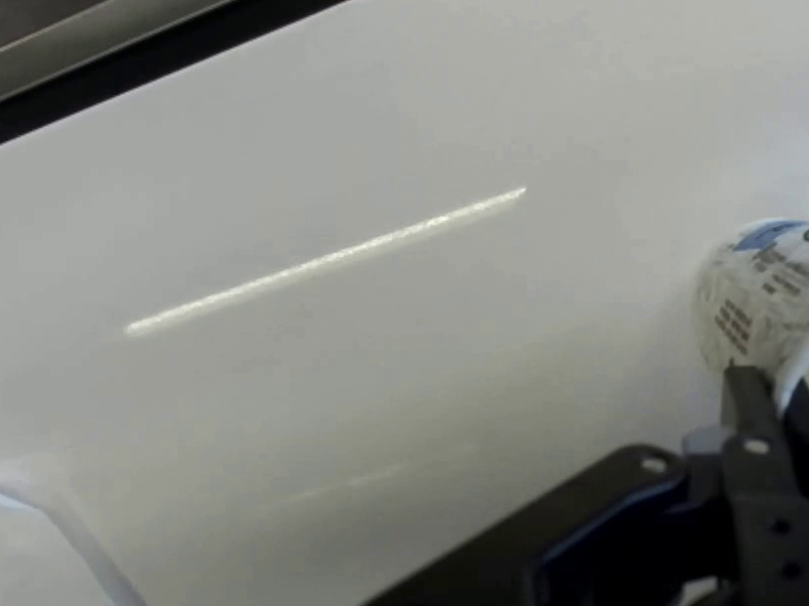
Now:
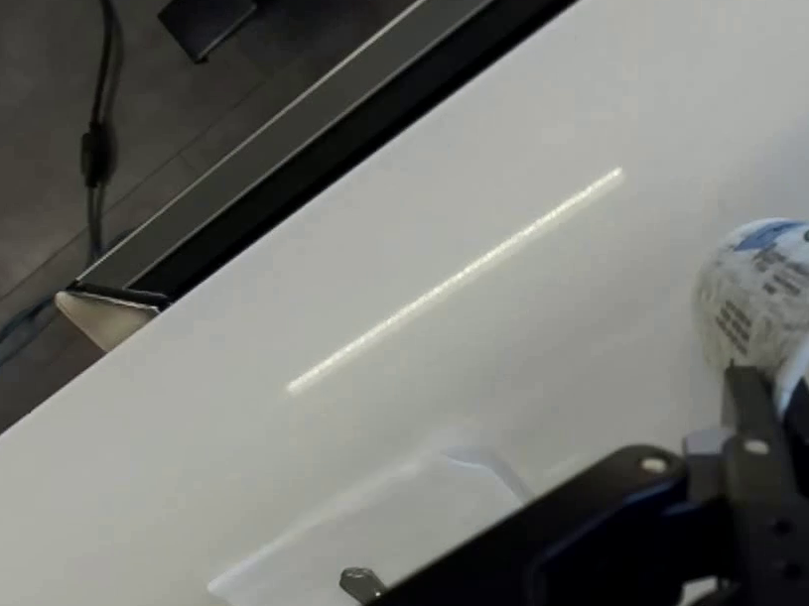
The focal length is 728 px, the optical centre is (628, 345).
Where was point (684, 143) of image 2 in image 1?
[268, 240]
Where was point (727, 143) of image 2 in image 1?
[311, 250]
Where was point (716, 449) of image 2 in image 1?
on the gripper
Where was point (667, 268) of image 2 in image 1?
[248, 353]
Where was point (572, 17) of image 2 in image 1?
[156, 94]
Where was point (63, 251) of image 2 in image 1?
out of view
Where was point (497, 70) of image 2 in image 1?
[75, 125]
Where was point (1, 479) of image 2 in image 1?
out of view
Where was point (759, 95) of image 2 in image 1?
[344, 214]
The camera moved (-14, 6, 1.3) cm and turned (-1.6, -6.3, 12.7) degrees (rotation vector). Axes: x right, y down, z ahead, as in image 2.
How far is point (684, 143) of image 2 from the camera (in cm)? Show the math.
Same point in image 1: (268, 240)
Lens distortion: small
With the camera's turn undone = (268, 240) rotated by (1.6, 6.3, -12.7) degrees = (346, 294)
Disparity in x = 346 - 684 = -338 px
Pixels from centre = 346 - 628 = -282 px
Depth = (focal length × move right - pixels from centre × move ahead) / disparity = (728 × (-14) - (-282) × 1.3) / (-338) = (-10192 - (-366.6)) / (-338) = -9825.4 / (-338) = 29.1 cm
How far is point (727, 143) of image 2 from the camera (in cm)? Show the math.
Same point in image 1: (311, 250)
Lens distortion: small
With the camera's turn undone = (311, 250) rotated by (1.6, 6.3, -12.7) degrees = (386, 295)
Disparity in x = 386 - 727 = -341 px
Pixels from centre = 386 - 628 = -242 px
Depth = (focal length × move right - pixels from centre × move ahead) / disparity = (728 × (-14) - (-242) × 1.3) / (-341) = (-10192 - (-314.6)) / (-341) = -9877.4 / (-341) = 29.0 cm
